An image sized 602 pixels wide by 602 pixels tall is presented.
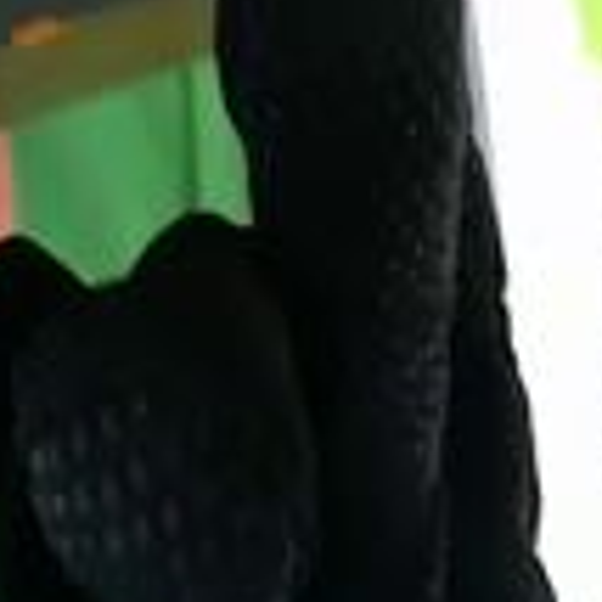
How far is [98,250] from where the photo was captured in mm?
1319

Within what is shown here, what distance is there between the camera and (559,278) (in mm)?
3062

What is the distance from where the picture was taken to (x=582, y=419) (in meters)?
3.089

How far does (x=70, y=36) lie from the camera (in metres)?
0.351

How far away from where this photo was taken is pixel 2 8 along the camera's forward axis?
0.285m
